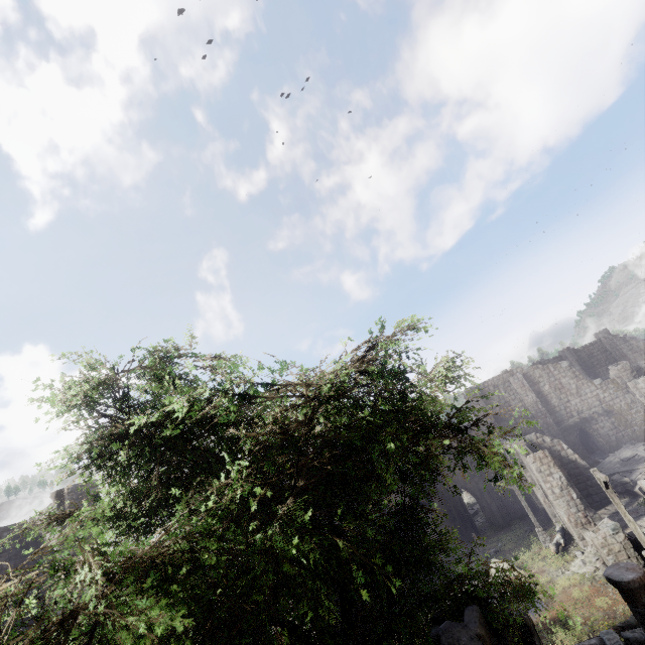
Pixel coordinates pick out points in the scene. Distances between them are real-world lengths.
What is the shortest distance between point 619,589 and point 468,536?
34082 millimetres

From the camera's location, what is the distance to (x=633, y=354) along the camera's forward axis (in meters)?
38.3

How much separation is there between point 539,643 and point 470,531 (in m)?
31.1

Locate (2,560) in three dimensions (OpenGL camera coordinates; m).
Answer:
(-15.63, -11.64, -15.75)

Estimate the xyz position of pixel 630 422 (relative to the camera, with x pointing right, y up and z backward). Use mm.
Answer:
(30669, -9989, -32125)

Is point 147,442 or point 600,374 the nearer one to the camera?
point 147,442

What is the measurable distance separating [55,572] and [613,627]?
20.1m

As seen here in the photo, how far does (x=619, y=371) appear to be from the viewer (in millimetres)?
33375

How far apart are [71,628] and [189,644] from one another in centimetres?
282

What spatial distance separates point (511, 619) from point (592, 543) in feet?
63.9

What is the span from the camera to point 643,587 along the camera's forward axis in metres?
5.42

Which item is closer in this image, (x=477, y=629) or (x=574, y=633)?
(x=477, y=629)

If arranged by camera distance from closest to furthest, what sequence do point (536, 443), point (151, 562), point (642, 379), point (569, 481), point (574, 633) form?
point (151, 562)
point (574, 633)
point (569, 481)
point (536, 443)
point (642, 379)

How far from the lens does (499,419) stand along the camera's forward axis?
3616 centimetres

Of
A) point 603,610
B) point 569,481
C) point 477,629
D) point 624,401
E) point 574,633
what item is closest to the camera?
point 477,629

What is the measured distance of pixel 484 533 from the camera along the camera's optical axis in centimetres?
3303

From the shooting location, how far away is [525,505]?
23688 mm

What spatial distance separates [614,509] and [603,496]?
1449 millimetres

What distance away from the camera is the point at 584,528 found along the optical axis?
19.6 m

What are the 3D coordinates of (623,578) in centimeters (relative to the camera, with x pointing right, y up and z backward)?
(516, -440, -553)

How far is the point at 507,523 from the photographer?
108 ft

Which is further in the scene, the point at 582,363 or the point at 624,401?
the point at 582,363

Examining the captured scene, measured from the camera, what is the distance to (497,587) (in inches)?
228
